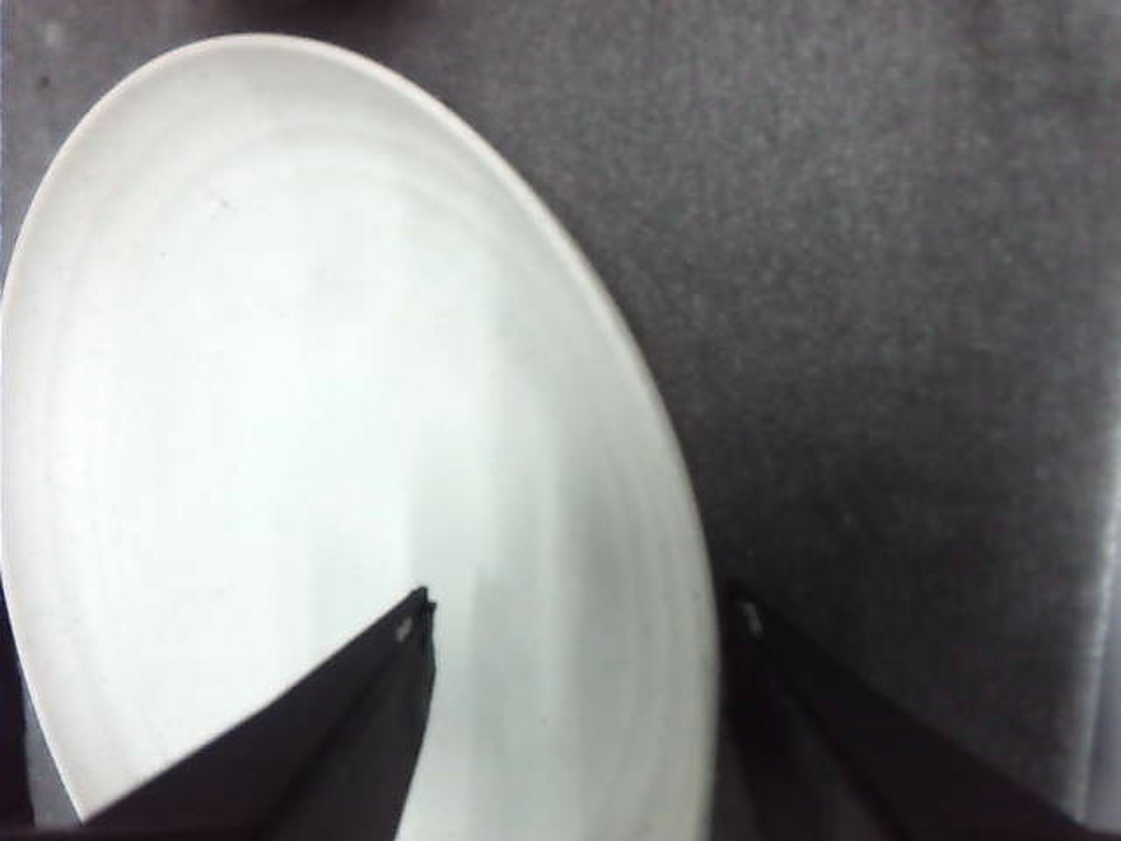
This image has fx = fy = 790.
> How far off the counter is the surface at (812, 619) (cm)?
0.0 cm
